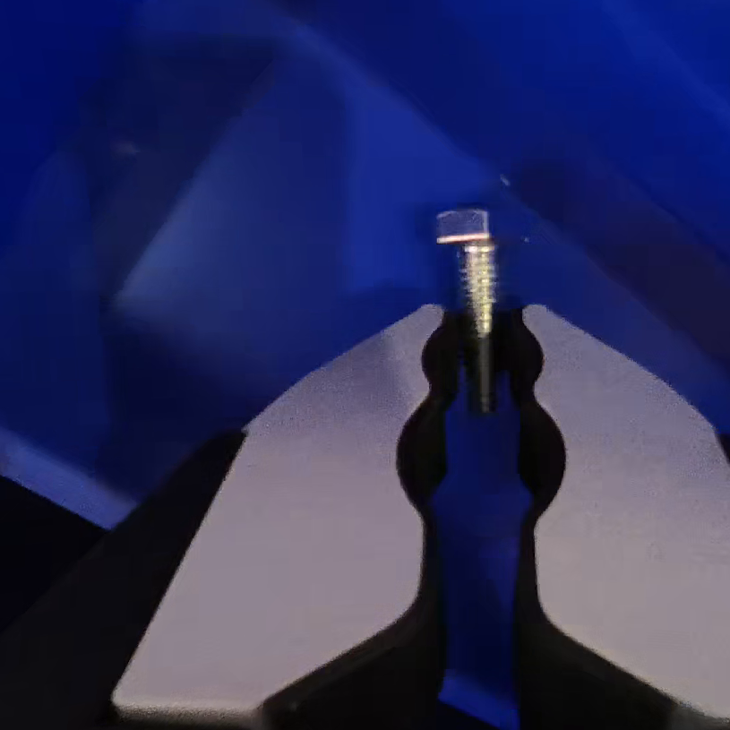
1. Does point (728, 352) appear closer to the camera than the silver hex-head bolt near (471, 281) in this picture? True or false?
False
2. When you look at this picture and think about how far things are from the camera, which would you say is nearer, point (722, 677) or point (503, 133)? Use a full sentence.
Between point (722, 677) and point (503, 133), the one more in the foreground is point (722, 677).
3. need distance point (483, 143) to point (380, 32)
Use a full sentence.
In the real scene, point (483, 143) and point (380, 32) are separated by 2.7 cm, point to point.
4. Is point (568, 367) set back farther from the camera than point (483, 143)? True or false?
False
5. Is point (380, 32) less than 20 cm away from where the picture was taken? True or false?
True
